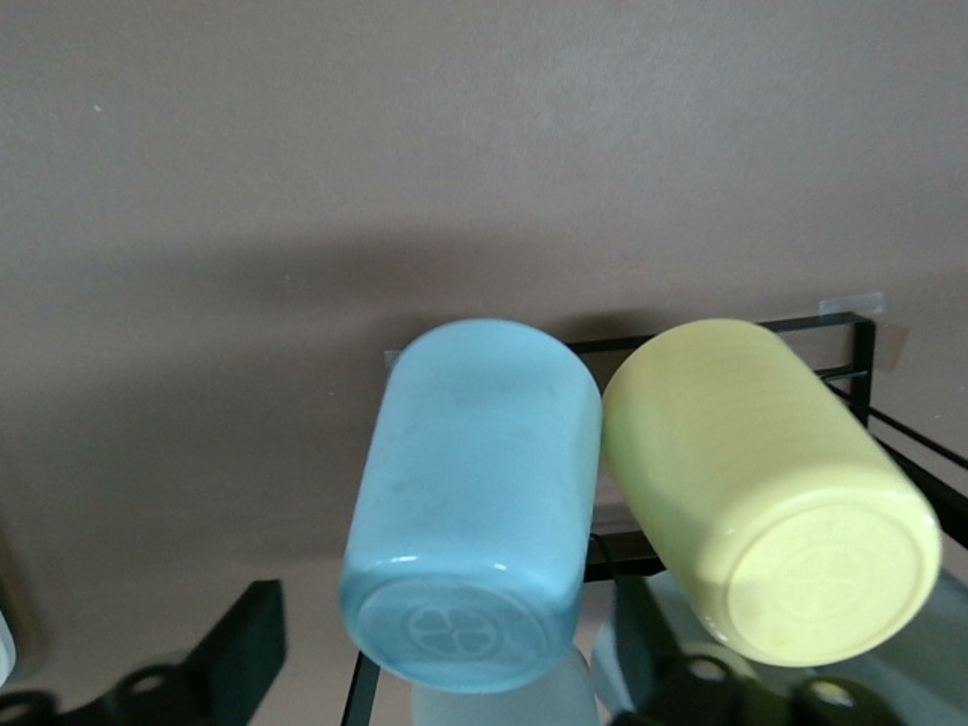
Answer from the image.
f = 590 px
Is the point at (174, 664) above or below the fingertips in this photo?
below
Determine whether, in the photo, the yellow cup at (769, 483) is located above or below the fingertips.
above
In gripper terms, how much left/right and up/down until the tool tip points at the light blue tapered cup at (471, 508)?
right by 0.6 centimeters / up by 3.2 centimeters
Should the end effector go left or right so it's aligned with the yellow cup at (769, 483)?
right
